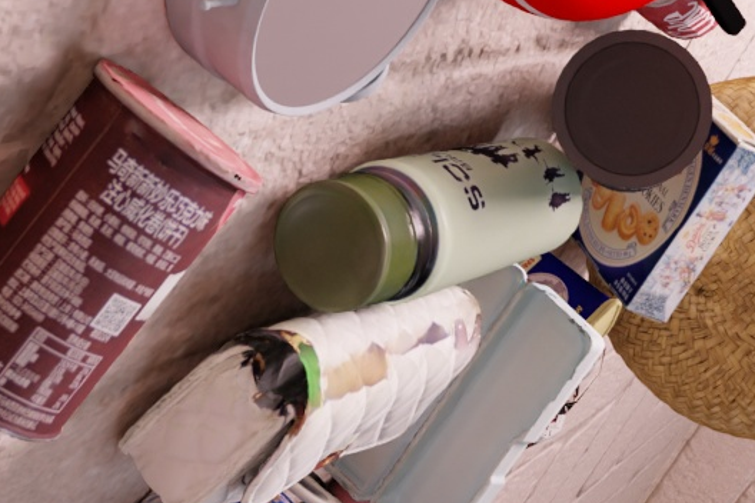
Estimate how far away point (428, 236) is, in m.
0.686
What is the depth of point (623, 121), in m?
0.749
